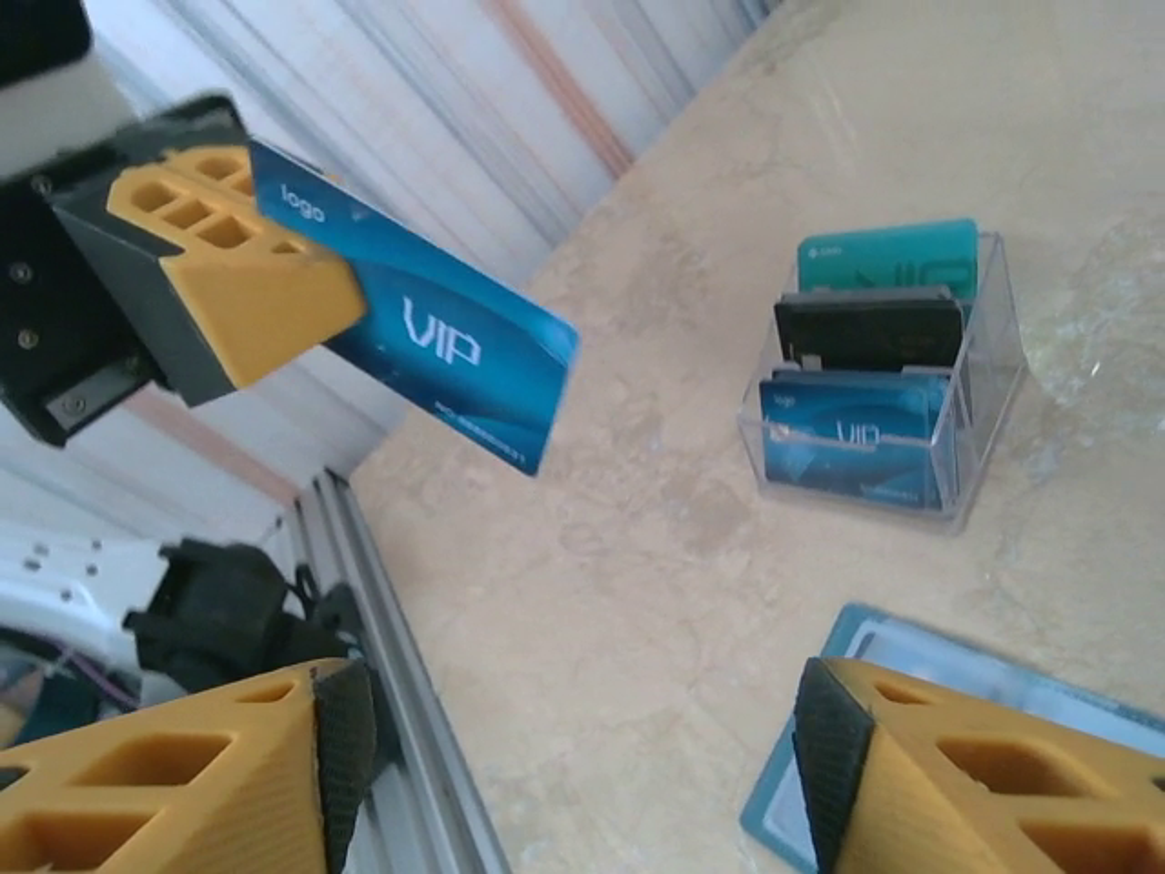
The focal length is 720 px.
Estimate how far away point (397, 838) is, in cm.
40.9
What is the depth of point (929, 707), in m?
0.075
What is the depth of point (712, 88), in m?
0.743
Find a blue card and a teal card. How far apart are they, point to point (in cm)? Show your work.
Blue card: at (437, 355), depth: about 16.6 cm
Teal card: at (887, 257), depth: about 33.8 cm
Difference across the image: about 19.0 cm
Depth difference = 33.8 - 16.6 = 17.2 cm
Distance = sqrt(difference across the image^2 + depth difference^2) = sqrt(19.0^2 + 17.2^2) = 25.6 cm
